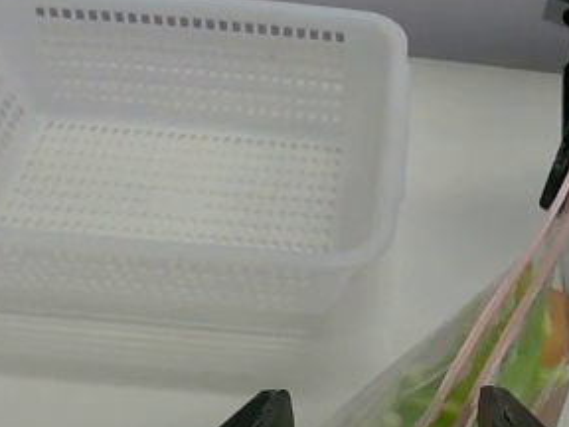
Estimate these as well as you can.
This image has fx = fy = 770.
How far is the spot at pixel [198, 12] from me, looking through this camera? 25.6 inches
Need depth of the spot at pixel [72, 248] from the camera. 18.7 inches
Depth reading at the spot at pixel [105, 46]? 26.7 inches
